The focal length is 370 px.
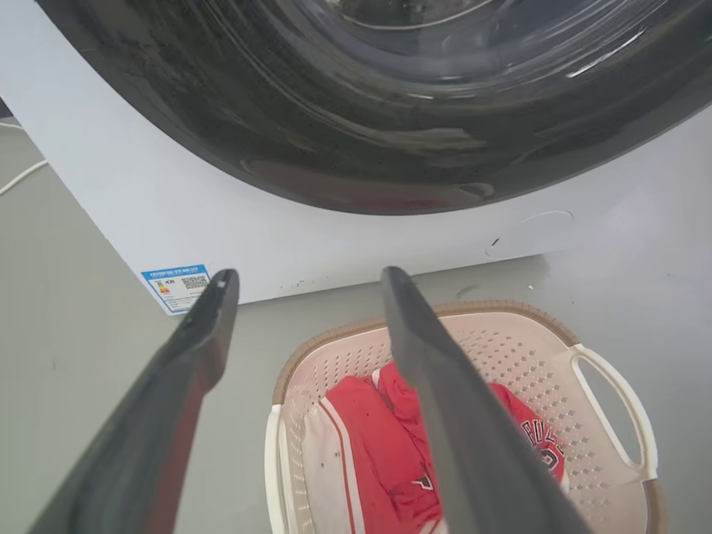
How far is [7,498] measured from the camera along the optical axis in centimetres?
37.9

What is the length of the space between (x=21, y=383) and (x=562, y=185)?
2.454 feet

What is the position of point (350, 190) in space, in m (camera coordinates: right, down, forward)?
(-0.005, -0.063, 0.302)

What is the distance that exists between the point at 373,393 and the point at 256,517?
0.189m

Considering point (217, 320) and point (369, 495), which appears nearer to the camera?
point (217, 320)

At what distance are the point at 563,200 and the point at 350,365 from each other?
13.04 inches

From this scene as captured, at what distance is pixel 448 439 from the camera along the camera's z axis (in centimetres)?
6.5

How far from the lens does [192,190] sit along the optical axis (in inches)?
11.99

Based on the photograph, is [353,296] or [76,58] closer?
[76,58]

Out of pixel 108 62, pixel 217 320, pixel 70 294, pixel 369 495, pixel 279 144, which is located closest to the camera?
pixel 217 320

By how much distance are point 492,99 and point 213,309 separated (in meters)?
0.279

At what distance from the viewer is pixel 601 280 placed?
2.001 feet

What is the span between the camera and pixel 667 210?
27.93 inches

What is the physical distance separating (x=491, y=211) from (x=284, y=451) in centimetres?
34.4

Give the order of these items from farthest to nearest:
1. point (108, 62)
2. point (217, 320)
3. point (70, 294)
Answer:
point (70, 294), point (108, 62), point (217, 320)

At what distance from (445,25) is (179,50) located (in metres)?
0.197

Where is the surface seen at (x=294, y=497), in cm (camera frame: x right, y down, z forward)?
(-5.1, 19.4, 30.2)

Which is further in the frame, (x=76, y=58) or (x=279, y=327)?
(x=279, y=327)

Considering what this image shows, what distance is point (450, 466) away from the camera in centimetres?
6.4

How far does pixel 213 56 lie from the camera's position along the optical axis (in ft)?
0.643

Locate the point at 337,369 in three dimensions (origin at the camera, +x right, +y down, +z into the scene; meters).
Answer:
(-0.022, 0.119, 0.425)

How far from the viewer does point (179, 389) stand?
0.072m

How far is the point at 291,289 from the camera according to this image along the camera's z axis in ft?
1.646
